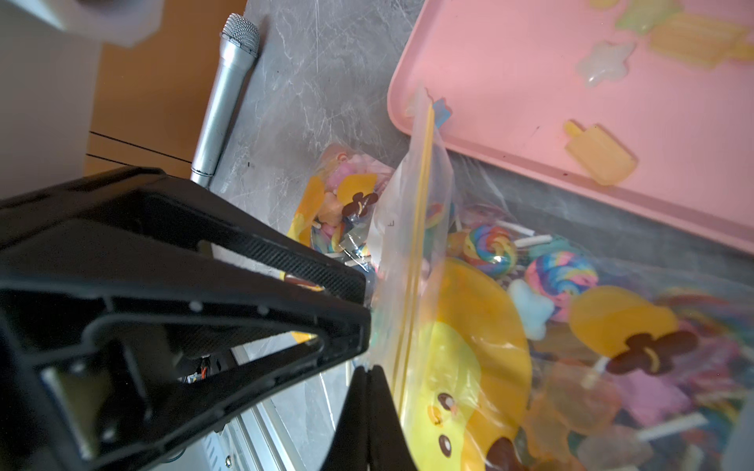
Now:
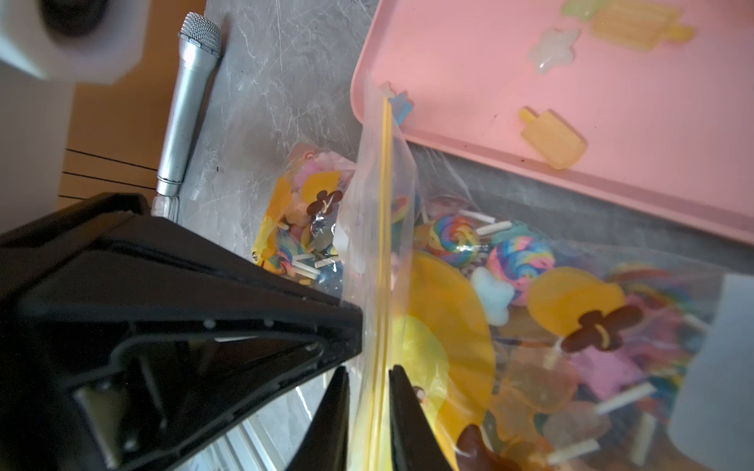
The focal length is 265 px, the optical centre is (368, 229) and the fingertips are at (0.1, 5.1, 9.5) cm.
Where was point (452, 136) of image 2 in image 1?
[491, 146]
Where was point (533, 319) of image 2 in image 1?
[575, 337]
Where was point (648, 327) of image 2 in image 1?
[701, 355]
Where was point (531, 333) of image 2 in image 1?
[571, 351]
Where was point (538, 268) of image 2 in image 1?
[579, 285]
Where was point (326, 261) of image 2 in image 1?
[358, 260]
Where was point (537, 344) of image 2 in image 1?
[575, 363]
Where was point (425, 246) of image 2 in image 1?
[459, 254]
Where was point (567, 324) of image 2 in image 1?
[612, 345]
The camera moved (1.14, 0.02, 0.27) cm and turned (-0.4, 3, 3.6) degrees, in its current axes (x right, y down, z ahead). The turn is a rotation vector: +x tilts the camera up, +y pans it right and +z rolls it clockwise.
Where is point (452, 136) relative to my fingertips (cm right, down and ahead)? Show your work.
In image 1: (491, 146)
Lens distortion: small
Corrected for the turn = (491, 146) rotated by (0.4, -3, -3.6) degrees = (469, 139)
Disparity in x = 469 - 452 = 17 px
Pixels from centre = 469 - 368 = 101 px
Depth = (focal length * move right - pixels from centre * move ahead) / disparity = (265 * 1.14 - 101 * 0.27) / 17 = (302.1 - 27.27) / 17 = 274.83 / 17 = 16.2 cm
Right of the camera ~ 5.1 cm
Down from the camera ~ -5.3 cm
From the fingertips = (right, down, depth) - fingertips = (5.1, -5.3, 16.2) - (0.1, 5.1, 9.5) = (5.0, -10.4, 6.7) cm
Is that point where the fingertips would close? no
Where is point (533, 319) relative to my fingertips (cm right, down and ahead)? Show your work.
In image 1: (575, 337)
Lens distortion: small
Corrected for the turn = (575, 337) rotated by (0.4, -3, -3.6) degrees = (559, 319)
Disparity in x = 559 - 533 = 26 px
Pixels from centre = 559 - 368 = 191 px
Depth = (focal length * move right - pixels from centre * move ahead) / disparity = (265 * 1.14 - 191 * 0.27) / 26 = (302.1 - 51.57) / 26 = 250.53 / 26 = 9.6 cm
Right of the camera ~ 6.0 cm
Down from the camera ~ 3.1 cm
From the fingertips = (right, down, depth) - fingertips = (6.0, 3.1, 9.6) - (0.1, 5.1, 9.5) = (5.9, -2.0, 0.1) cm
Is that point where the fingertips would close? no
